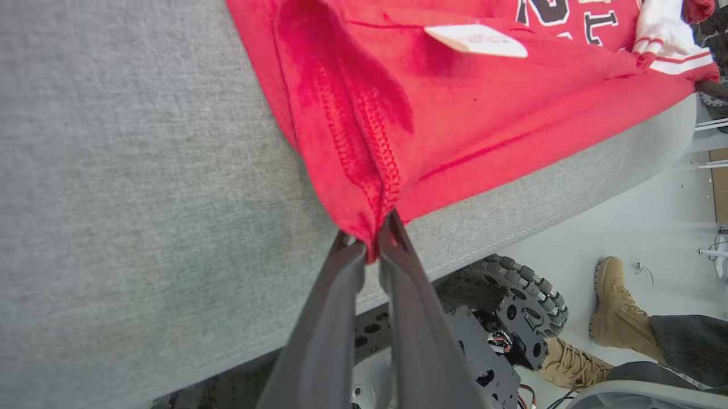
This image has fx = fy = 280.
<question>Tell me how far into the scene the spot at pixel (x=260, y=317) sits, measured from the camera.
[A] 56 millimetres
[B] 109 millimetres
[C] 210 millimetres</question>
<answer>[B]</answer>
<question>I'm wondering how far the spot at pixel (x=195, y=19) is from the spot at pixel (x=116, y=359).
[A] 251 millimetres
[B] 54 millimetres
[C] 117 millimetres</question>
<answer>[C]</answer>
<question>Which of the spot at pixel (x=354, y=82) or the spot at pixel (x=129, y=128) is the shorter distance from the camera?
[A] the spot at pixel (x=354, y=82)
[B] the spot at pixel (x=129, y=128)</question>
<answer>[B]</answer>
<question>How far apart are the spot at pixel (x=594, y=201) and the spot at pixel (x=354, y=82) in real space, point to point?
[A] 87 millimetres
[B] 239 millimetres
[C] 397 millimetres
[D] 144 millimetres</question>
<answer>[B]</answer>
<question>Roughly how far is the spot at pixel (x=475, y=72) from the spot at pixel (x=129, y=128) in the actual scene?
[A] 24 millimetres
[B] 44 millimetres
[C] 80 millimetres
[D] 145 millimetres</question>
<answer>[D]</answer>
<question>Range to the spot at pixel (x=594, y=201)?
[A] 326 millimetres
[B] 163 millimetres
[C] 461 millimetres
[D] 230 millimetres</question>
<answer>[D]</answer>
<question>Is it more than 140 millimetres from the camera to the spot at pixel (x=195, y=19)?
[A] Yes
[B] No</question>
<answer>[B]</answer>
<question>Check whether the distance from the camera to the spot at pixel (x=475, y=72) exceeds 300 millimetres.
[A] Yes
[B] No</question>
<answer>[B]</answer>
